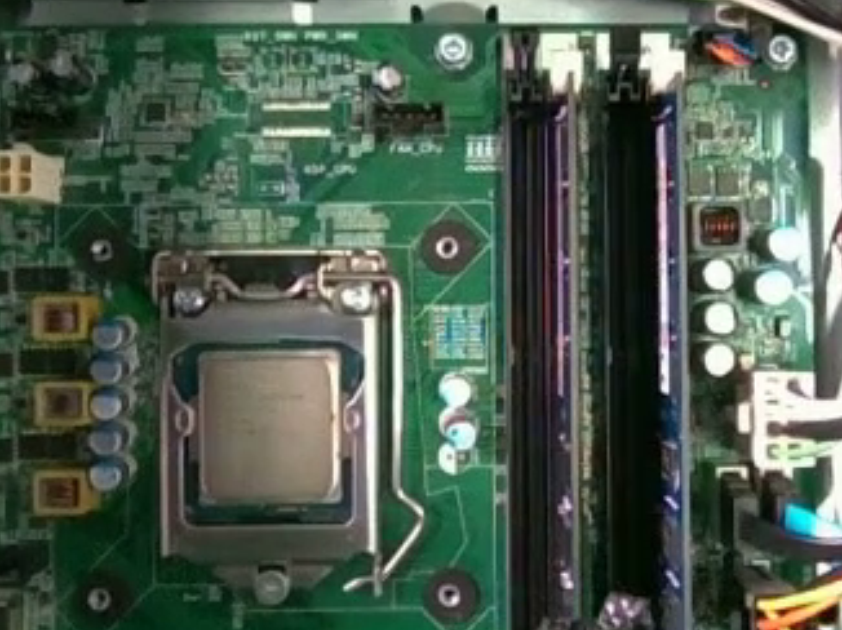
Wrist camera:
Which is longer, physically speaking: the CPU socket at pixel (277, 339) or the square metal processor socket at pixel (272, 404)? The CPU socket.
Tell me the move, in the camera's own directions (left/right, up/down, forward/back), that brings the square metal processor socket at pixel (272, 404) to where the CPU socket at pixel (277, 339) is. Right by 0.1cm; up by 1.3cm; forward by 0.1cm.
